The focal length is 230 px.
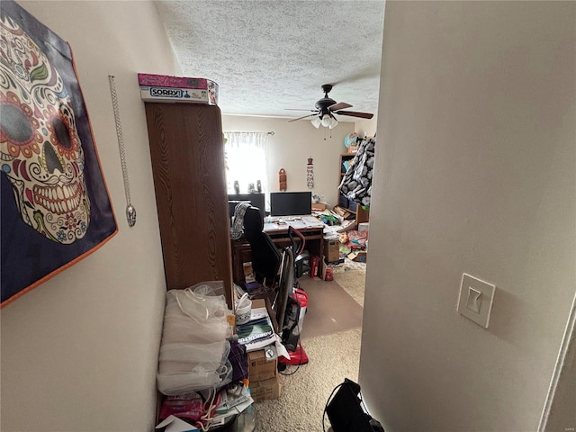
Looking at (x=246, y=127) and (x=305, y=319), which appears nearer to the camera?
(x=305, y=319)

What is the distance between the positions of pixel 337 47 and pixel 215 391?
7.65 feet

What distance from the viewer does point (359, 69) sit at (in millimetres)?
2234

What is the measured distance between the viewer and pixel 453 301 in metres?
0.66

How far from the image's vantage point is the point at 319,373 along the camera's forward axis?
1.69 metres

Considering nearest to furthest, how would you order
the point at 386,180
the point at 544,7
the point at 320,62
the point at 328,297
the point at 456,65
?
the point at 544,7
the point at 456,65
the point at 386,180
the point at 320,62
the point at 328,297

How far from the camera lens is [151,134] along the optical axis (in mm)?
1068

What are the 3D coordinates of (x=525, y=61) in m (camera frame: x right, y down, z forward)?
(0.49, -0.32, 0.47)

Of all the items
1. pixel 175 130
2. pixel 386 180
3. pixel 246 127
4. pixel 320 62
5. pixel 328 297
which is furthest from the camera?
pixel 246 127

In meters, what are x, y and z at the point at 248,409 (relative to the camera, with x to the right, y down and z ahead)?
(-0.18, 0.88, 1.03)

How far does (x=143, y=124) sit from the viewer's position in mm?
1005

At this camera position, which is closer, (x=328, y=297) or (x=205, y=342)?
(x=205, y=342)

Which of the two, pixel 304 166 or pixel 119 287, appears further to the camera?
pixel 304 166

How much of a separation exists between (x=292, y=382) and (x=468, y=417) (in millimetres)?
1249

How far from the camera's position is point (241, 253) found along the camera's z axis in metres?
2.66

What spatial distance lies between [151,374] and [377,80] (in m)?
3.11

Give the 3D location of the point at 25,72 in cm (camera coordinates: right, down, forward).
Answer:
(-39, -22, 34)

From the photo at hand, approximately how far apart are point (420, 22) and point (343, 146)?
415cm

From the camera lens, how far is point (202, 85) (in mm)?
1052

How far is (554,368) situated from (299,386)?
4.97ft

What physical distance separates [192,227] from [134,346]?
1.91 ft

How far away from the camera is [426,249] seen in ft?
2.41

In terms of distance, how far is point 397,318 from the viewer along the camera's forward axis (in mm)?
889
